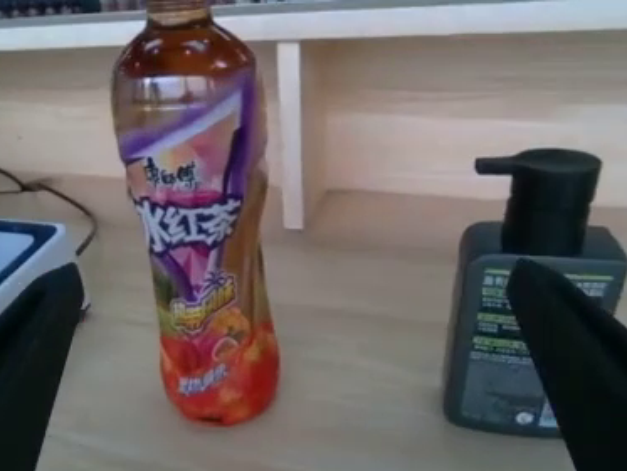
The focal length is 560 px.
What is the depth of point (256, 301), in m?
0.268
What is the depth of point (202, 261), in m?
0.235
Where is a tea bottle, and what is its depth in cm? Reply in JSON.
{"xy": [199, 202], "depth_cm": 21.8}
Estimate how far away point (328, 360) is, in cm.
33.8
